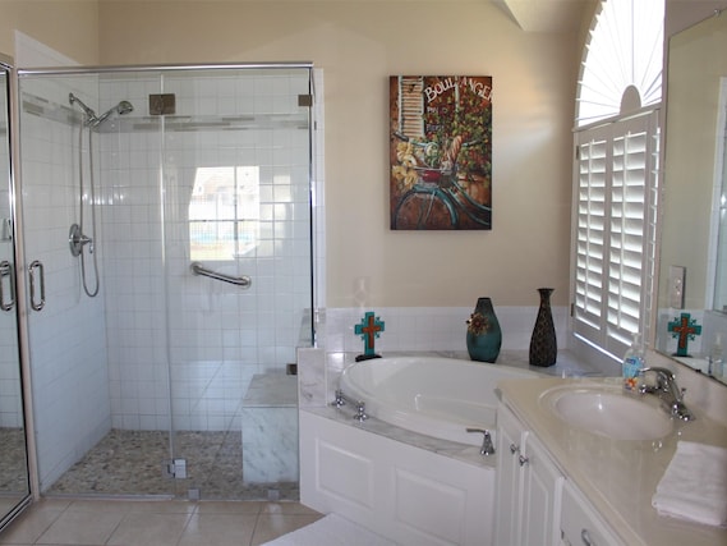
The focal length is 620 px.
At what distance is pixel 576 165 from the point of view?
3607 mm

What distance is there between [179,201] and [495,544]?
8.19 ft

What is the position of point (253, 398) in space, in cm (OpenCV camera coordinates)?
(-59, 67, 332)

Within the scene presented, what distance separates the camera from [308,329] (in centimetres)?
327

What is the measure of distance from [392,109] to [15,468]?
275 centimetres

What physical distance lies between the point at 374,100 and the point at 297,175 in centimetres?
63

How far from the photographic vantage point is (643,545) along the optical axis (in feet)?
4.01

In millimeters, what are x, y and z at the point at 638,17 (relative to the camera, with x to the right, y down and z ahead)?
(1299, -1210, 2976)

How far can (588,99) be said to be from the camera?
11.6 feet

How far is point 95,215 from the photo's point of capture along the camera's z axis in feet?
11.9

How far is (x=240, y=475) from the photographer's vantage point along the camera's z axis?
3259 mm

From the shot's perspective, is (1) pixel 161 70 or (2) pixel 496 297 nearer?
(1) pixel 161 70

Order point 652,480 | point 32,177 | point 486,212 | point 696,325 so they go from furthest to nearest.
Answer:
point 486,212 > point 32,177 > point 696,325 > point 652,480

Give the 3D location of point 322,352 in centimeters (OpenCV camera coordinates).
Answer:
(-20, 39, 305)

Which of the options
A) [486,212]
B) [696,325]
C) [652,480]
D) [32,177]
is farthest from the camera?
[486,212]

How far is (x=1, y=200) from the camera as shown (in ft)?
9.58

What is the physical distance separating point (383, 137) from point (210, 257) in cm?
126

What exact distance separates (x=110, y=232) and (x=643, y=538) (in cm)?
325

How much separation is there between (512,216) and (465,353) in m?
0.86

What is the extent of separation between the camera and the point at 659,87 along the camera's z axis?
272cm

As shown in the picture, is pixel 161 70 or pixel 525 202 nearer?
pixel 161 70

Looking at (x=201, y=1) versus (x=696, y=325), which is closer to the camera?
(x=696, y=325)

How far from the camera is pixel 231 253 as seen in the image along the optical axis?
12.3ft
